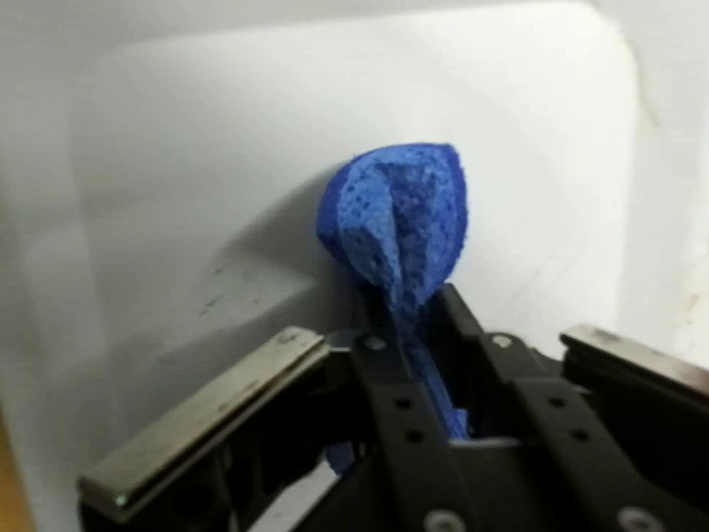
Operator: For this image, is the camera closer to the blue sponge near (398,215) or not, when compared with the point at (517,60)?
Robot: yes
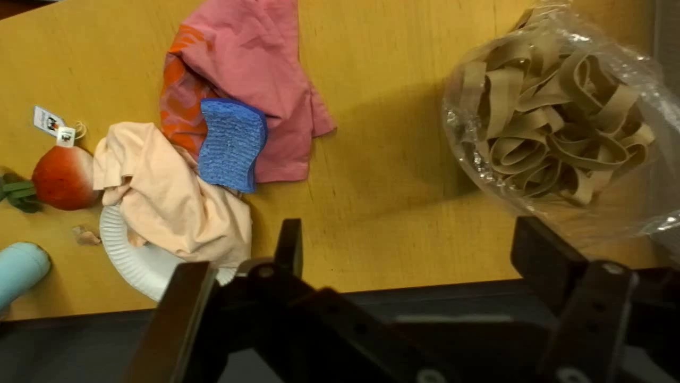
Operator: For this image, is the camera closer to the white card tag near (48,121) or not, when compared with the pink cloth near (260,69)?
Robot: no
